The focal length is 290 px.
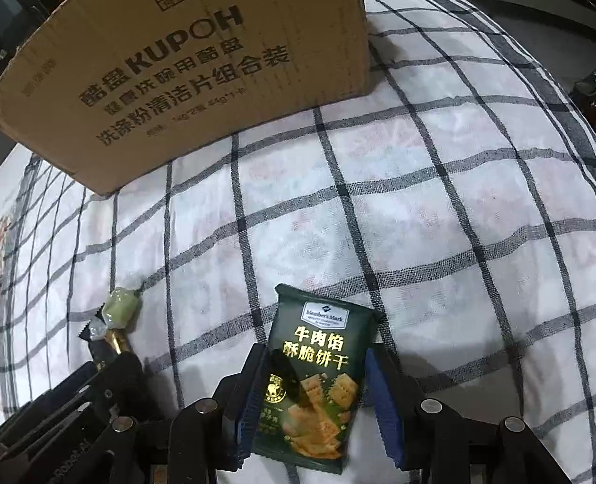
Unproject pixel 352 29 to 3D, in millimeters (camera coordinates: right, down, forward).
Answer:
(27, -119, 128)

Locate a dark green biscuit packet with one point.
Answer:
[314,373]

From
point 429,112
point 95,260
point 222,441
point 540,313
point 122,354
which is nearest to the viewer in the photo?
point 222,441

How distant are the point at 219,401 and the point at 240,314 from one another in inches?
2.88

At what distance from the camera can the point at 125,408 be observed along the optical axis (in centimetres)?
12.6

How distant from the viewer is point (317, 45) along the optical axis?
0.448 feet

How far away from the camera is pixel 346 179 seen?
6.37 inches

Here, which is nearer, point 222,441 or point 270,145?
point 222,441

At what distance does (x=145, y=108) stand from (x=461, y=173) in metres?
0.192

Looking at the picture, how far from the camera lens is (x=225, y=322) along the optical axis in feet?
0.490

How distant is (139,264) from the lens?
179mm

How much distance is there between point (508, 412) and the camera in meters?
0.096

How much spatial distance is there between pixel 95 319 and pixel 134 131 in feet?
0.413

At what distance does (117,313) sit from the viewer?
155 millimetres

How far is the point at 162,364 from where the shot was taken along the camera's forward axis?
5.91 inches

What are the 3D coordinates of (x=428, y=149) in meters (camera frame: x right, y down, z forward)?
(0.077, -0.057, 0.156)

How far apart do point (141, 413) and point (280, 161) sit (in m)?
0.180

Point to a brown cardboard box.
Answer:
(191,60)

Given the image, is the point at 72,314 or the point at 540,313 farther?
the point at 72,314
